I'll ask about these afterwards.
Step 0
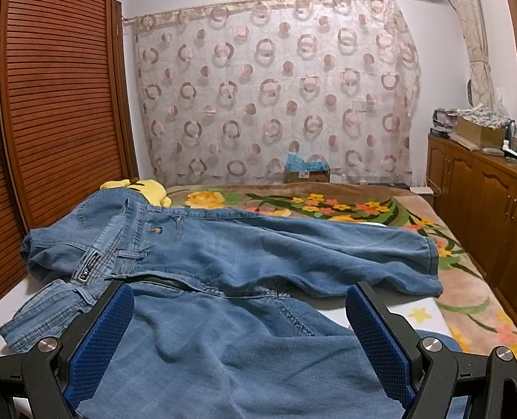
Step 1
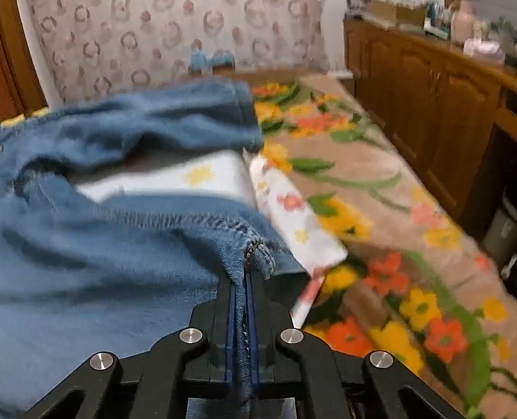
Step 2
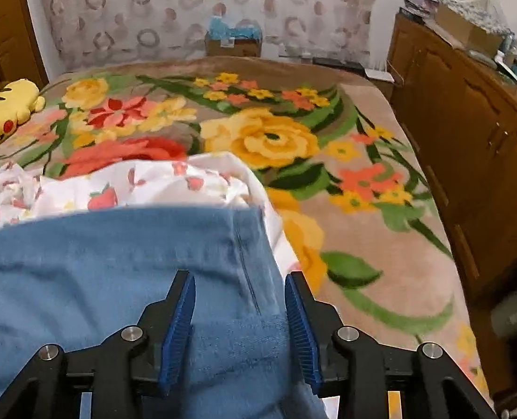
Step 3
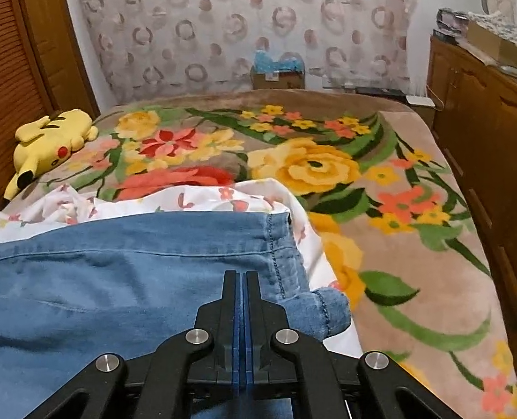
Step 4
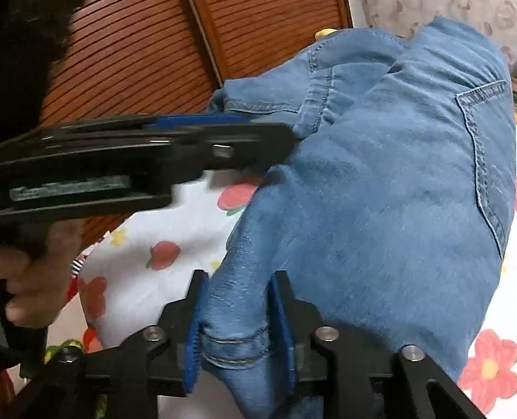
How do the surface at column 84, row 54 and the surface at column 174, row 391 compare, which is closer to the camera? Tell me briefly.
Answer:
Going with the surface at column 174, row 391.
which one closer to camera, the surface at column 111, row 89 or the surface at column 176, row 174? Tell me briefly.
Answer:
The nearer one is the surface at column 176, row 174.
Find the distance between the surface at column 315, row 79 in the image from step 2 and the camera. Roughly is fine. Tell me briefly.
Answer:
I'd say 1.1 m.
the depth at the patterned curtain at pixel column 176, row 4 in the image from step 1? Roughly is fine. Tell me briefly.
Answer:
1.6 m.
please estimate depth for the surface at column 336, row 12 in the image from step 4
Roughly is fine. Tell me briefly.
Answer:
Roughly 1.0 m from the viewpoint.
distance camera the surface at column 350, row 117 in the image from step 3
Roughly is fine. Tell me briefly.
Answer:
Roughly 1.1 m from the viewpoint.
